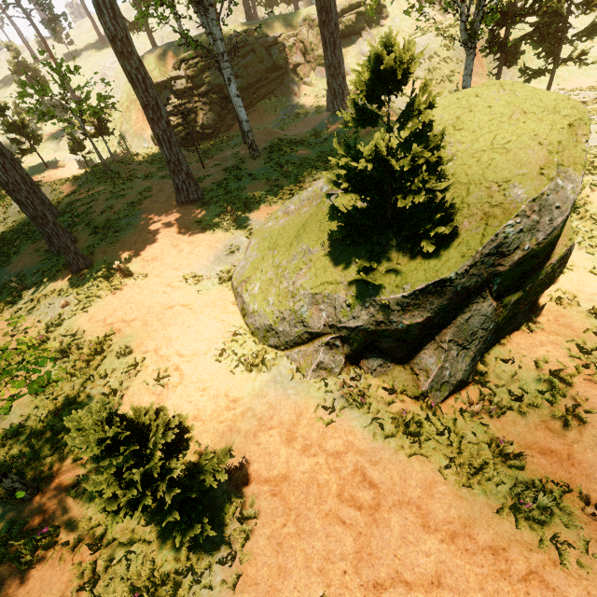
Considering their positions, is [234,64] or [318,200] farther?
[234,64]

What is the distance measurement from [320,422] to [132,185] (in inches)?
845

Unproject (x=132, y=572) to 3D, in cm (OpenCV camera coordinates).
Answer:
(-305, 504, 550)

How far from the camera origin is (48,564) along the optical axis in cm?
580

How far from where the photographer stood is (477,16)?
11.6 meters

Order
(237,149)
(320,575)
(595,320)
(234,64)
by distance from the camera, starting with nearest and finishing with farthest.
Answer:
(320,575) < (595,320) < (237,149) < (234,64)

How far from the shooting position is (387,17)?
33219mm

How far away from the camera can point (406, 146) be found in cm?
609

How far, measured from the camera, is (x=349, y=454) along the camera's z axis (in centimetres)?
640

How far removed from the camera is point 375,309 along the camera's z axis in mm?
6781

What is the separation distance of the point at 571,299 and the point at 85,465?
1356 centimetres

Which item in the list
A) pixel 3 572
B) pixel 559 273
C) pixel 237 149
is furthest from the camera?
pixel 237 149

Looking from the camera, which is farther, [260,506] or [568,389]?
[568,389]

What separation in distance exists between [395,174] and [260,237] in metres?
5.93

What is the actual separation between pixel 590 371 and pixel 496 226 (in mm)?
4266

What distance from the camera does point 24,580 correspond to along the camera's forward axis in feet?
18.4

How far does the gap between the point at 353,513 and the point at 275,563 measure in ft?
5.27

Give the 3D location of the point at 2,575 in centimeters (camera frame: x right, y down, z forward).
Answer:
(-563, 526, 568)

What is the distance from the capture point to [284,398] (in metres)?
7.66

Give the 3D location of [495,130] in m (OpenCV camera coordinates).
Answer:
(4.65, -3.97, 7.03)

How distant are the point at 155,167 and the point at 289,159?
13.2 m

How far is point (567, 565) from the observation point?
4805 mm

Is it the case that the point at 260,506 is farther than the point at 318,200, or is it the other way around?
the point at 318,200
